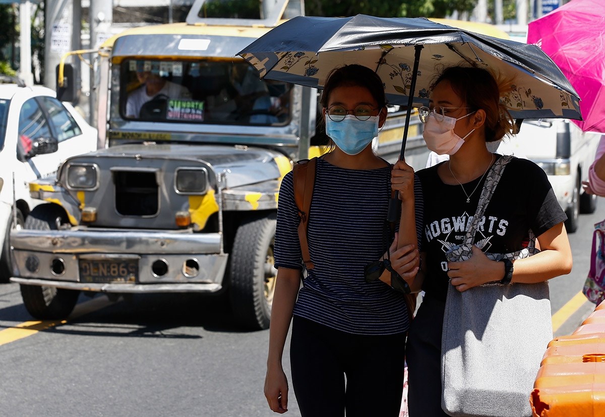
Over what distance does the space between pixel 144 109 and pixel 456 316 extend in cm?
933

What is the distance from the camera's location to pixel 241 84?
13.6 metres

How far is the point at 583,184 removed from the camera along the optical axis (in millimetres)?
8004

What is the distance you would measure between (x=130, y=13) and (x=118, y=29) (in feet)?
13.4

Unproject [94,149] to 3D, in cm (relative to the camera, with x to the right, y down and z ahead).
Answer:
(-227, -65, 1808)

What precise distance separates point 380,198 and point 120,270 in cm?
661

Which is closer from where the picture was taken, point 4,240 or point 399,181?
point 399,181

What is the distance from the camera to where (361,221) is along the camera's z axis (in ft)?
17.0

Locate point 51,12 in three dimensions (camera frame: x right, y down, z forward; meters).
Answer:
(-4.23, -3.31, 27.98)

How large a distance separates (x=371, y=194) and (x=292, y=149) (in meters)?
8.28

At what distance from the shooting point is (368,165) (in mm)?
5392

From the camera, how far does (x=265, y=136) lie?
13460mm

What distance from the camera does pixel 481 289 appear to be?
16.3 feet

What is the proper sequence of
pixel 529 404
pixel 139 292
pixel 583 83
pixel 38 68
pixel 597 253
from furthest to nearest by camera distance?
pixel 38 68, pixel 139 292, pixel 597 253, pixel 583 83, pixel 529 404

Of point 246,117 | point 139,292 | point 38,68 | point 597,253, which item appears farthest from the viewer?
point 38,68

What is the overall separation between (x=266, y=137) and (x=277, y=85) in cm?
44

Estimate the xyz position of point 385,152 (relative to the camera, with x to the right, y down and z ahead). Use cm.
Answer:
(76, -52, 1519)

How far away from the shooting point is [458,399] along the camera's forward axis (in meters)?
4.78

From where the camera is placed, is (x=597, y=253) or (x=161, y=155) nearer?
(x=597, y=253)

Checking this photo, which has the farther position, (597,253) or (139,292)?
(139,292)

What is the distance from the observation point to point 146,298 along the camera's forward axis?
47.3ft

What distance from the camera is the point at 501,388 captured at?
15.6 feet

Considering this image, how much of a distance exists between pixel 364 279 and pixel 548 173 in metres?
15.1
